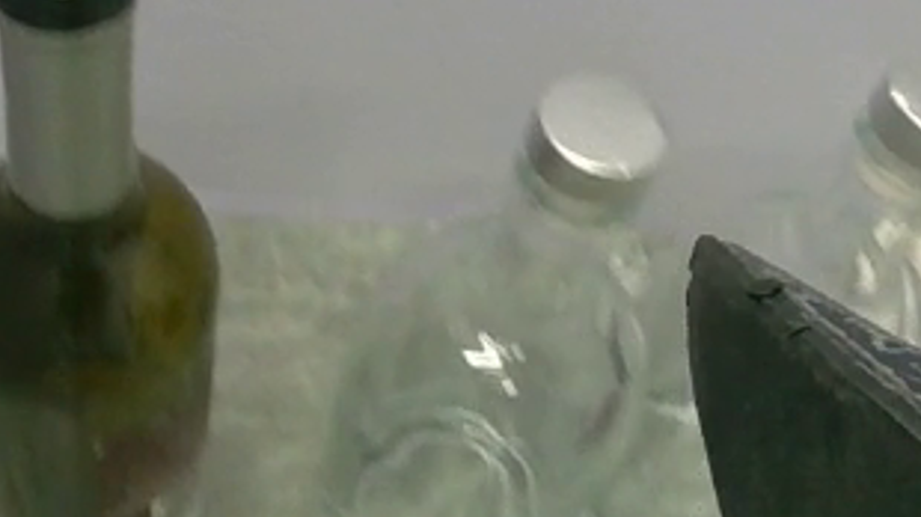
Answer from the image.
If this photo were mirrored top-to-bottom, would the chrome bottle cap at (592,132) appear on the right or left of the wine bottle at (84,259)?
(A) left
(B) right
B
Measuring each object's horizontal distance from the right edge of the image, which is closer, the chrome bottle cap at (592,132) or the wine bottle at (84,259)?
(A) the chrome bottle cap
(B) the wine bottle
A
